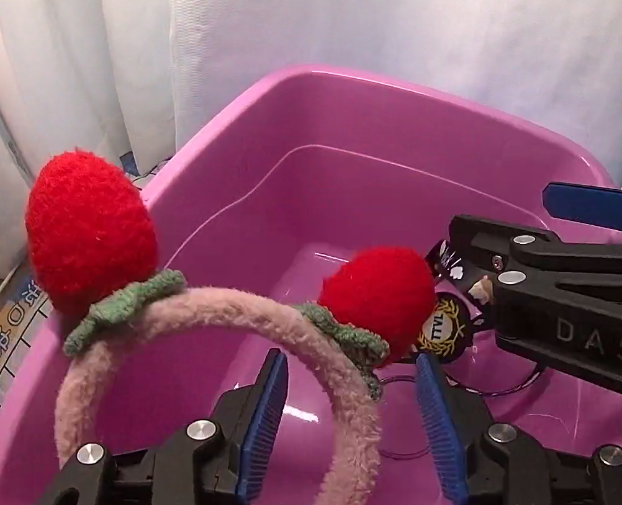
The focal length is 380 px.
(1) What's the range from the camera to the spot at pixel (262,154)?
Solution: 0.257 m
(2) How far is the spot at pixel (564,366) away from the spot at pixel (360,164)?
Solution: 0.244 m
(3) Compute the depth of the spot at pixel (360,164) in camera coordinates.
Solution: 0.294 m
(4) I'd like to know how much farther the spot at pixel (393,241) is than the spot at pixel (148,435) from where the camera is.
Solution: 0.135 m
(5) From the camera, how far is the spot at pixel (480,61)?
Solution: 0.221 m
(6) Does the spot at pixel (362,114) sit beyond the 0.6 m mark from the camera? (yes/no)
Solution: no
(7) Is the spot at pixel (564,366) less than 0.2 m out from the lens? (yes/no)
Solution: yes
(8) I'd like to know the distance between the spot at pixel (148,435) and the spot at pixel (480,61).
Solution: 0.329 m
